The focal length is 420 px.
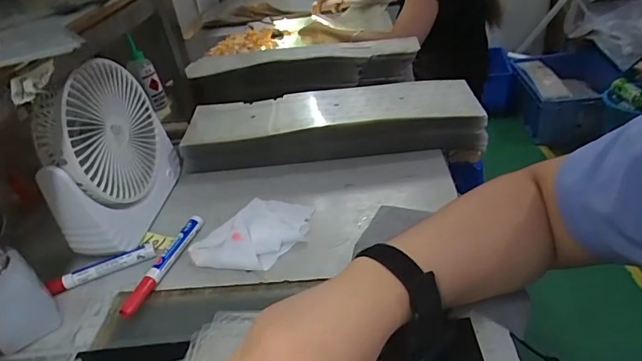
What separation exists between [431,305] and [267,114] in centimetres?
41.9

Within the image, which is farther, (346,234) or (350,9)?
(350,9)

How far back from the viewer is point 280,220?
0.505 metres

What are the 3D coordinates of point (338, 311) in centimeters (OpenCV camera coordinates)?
(1.1, 8.3, 26.6)

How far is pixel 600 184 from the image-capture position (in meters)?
0.326

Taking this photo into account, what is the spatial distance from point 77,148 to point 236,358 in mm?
295

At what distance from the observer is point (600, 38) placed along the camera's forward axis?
2379 millimetres

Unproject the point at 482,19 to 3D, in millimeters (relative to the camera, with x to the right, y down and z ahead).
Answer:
(465, -462, 1208)

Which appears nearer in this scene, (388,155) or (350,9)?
(388,155)

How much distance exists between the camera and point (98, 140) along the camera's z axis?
0.461 metres

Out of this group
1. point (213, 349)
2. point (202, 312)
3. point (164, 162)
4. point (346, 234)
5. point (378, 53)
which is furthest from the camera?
point (378, 53)

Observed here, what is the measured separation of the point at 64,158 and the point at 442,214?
377 millimetres

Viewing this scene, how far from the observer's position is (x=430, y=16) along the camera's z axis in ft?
3.375

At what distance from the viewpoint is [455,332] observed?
1.176ft

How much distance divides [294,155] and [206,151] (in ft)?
0.414

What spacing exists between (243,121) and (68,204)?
268 mm

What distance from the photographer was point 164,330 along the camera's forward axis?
40.6 centimetres

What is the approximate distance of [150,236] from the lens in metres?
0.526

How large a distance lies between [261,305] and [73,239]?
9.14 inches

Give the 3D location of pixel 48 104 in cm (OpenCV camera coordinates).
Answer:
(-26.7, -7.4, 41.2)

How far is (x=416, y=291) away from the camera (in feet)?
0.975

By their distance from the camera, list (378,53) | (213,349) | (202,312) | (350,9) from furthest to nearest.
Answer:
(350,9) > (378,53) > (202,312) > (213,349)

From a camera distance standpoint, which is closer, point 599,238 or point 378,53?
point 599,238
